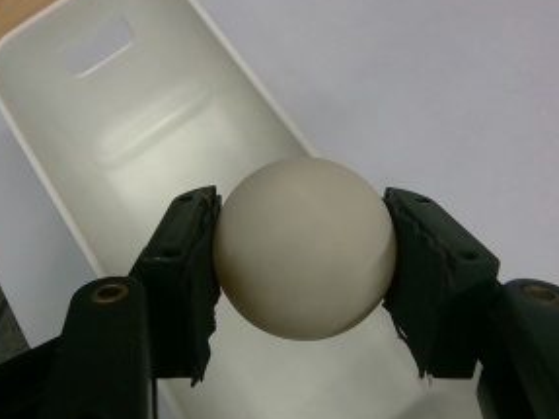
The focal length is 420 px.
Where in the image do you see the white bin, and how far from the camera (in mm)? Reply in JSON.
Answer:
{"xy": [43, 82], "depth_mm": 214}

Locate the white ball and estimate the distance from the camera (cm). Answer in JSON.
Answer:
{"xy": [304, 248], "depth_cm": 7.8}

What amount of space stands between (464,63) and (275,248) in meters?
0.246

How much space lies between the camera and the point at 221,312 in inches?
9.48

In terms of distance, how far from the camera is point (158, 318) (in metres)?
0.075

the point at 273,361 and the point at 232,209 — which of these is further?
the point at 273,361

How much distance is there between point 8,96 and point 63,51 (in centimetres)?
3.8

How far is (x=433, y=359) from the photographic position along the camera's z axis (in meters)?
0.077

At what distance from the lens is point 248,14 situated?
29.2 cm

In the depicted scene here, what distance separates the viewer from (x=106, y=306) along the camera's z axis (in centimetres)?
6.6

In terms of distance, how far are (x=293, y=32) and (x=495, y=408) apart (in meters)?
0.267

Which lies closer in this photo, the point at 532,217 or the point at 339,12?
the point at 532,217

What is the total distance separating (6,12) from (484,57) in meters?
0.369

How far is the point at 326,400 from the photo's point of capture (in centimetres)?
22.6

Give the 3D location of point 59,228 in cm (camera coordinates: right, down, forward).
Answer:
(-14.2, 1.3, 26.5)

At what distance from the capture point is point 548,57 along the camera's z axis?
0.267m

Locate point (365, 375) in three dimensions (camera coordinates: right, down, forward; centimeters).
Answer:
(4.5, 8.8, 22.7)

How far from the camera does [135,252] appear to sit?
0.249 m
